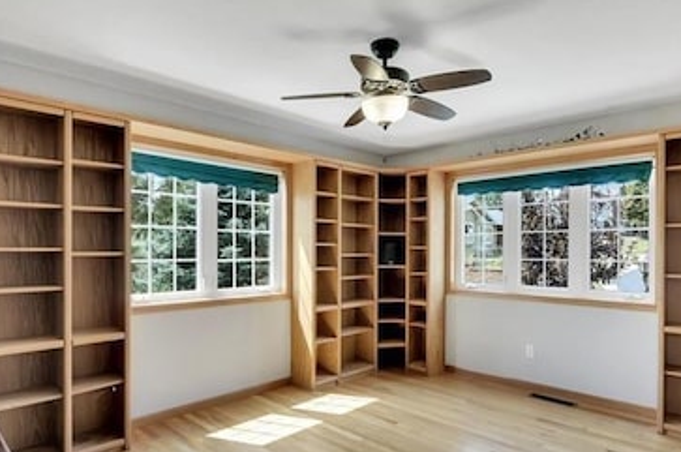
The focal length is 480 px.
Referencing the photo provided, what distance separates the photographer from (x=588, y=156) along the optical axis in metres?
4.13

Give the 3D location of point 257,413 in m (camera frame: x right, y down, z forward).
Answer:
(-0.66, 1.50, 3.84)

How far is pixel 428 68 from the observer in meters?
2.92

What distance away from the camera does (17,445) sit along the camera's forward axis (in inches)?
114

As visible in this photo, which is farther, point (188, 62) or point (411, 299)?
point (411, 299)

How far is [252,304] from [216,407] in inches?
35.6

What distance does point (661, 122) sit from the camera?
12.1ft

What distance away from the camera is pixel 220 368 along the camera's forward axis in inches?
160

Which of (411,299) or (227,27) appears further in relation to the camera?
(411,299)

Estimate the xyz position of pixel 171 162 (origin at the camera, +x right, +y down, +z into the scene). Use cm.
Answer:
(-133, -50, 377)

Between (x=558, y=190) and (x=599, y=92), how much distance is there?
44.2 inches

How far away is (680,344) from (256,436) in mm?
3125

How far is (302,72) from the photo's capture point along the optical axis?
3016 mm

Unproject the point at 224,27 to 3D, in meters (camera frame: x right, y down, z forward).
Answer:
(-0.59, -1.00, 2.42)

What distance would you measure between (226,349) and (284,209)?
56.0 inches

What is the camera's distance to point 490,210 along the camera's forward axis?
16.1 ft

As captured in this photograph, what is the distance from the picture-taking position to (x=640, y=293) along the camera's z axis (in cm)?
389

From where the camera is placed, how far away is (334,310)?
15.4ft

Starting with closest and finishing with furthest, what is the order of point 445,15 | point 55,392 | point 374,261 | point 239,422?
point 445,15 → point 55,392 → point 239,422 → point 374,261

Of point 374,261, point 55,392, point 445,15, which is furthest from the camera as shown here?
point 374,261

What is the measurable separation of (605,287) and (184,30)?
377 cm

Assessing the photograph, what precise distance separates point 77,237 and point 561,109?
3.69 metres

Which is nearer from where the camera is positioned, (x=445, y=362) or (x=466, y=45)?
(x=466, y=45)
